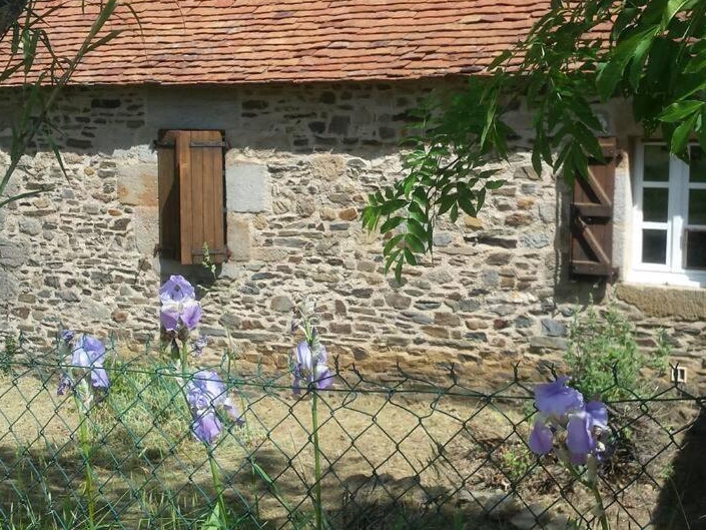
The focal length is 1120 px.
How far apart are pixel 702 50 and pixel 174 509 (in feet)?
6.56

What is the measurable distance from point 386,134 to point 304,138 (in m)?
0.76

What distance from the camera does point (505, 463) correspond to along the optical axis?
23.5 feet

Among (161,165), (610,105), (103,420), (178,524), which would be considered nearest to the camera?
(178,524)

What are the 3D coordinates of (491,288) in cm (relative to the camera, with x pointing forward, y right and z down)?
(898, 111, 18)

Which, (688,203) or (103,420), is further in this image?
(688,203)

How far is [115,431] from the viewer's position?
8.03 metres

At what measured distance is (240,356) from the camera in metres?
10.1

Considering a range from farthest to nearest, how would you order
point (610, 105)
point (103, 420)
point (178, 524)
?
1. point (610, 105)
2. point (103, 420)
3. point (178, 524)

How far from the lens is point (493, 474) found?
695 centimetres

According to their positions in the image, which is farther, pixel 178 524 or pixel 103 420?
pixel 103 420

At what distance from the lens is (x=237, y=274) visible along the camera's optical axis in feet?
32.7

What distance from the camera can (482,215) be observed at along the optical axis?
29.2ft

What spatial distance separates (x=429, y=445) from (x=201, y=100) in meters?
3.82

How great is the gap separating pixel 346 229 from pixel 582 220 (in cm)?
202

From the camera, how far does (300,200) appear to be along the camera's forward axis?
957 centimetres

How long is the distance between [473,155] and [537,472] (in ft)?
12.5

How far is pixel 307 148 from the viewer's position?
31.0 ft

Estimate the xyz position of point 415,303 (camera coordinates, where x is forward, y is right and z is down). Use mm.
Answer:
(9314, 516, 316)

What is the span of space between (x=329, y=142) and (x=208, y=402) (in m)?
6.50

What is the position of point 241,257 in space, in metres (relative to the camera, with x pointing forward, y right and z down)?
(9.91, -0.98, -0.06)

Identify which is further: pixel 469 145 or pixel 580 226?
pixel 580 226

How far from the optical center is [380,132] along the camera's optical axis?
9.13 metres
